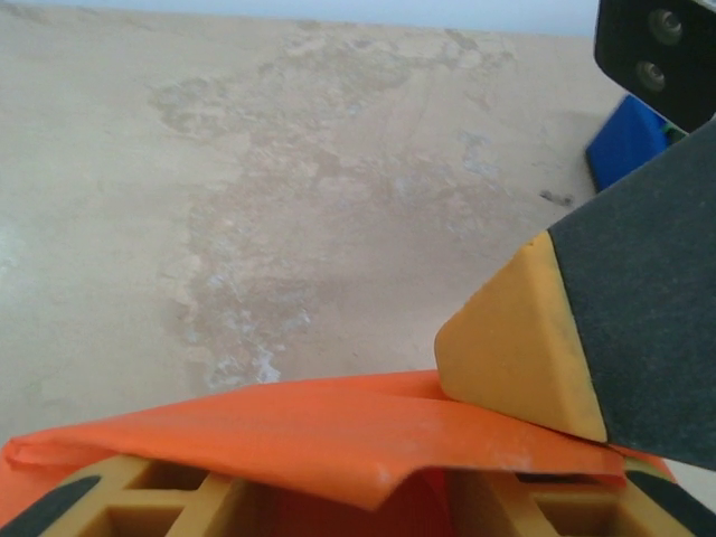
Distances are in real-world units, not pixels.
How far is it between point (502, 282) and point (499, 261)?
10.09 inches

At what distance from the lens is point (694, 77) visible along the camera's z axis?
113 millimetres

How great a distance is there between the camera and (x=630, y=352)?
0.07 meters

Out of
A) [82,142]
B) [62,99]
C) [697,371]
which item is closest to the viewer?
[697,371]

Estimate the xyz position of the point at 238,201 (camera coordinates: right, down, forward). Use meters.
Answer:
(-0.085, -0.047, 0.324)

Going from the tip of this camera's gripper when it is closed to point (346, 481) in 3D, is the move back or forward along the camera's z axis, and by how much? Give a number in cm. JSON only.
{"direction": "back", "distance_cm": 3.9}

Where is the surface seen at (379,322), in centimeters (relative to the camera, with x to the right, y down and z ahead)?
(1.7, 3.7, 28.4)

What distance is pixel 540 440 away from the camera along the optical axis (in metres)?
0.07

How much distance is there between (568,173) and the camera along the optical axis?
394mm

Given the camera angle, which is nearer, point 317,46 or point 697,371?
point 697,371

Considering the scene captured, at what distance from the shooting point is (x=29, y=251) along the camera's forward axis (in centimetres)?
27.8

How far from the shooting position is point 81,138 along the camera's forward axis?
1.109ft

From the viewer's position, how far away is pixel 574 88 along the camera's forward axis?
1.562 feet

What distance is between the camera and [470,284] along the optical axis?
0.31 m

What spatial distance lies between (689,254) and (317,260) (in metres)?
0.25

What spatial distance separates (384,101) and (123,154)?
0.766 feet

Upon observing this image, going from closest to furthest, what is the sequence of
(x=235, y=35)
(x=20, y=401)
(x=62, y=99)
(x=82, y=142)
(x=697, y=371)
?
(x=697, y=371) → (x=20, y=401) → (x=82, y=142) → (x=62, y=99) → (x=235, y=35)

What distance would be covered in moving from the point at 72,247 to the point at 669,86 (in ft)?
1.05

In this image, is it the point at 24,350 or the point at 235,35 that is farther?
the point at 235,35

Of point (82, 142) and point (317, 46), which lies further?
point (317, 46)

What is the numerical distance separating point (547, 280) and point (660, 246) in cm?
1.7

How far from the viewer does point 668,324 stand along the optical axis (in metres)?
0.07

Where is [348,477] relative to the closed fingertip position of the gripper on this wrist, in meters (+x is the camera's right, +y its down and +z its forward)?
(-0.001, -0.008, -0.039)

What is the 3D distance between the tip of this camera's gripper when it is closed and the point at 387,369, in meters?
0.18

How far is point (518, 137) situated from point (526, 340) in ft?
1.26

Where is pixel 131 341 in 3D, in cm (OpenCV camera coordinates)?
(-13.1, 4.5, 25.5)

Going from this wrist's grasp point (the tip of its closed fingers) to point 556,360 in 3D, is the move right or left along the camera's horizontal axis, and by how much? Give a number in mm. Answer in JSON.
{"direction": "right", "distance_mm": 32}
